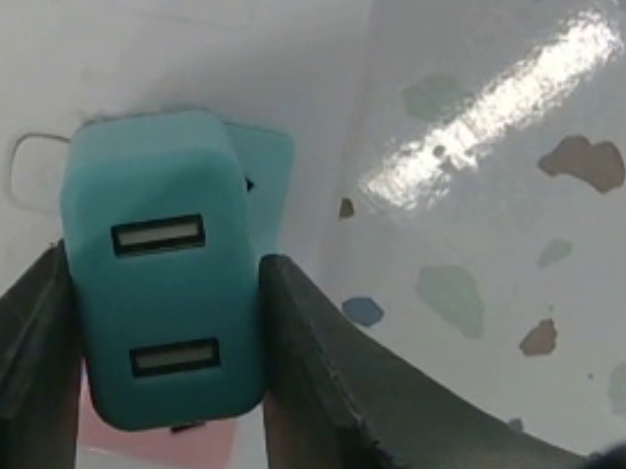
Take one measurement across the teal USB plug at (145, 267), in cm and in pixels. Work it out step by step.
Real span ≈ 2.8 cm
Opposite edges: (68, 257), (258, 282)
Apparent span = √((258 − 68)² + (282 − 257)²) = 192 px
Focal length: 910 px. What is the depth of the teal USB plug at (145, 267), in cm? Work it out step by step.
Depth = focal length × real span / apparent span = 910 × 2.8 / 192 = 13.3 cm
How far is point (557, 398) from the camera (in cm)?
21.7
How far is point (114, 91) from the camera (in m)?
0.181
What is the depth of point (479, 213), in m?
0.210
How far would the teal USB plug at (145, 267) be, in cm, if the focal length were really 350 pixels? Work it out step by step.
Depth = focal length × real span / apparent span = 350 × 2.8 / 192 = 5.1 cm
